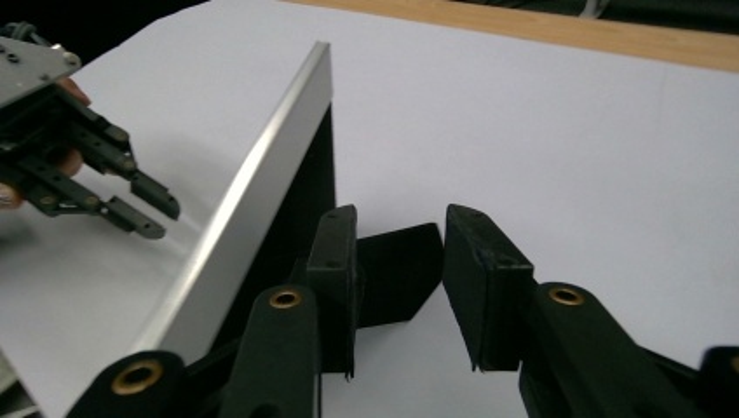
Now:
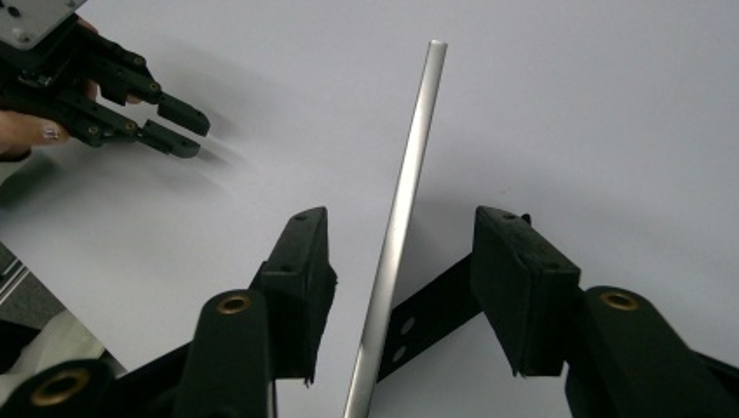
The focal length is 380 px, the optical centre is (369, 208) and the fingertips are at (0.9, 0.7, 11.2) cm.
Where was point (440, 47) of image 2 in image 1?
[322, 45]
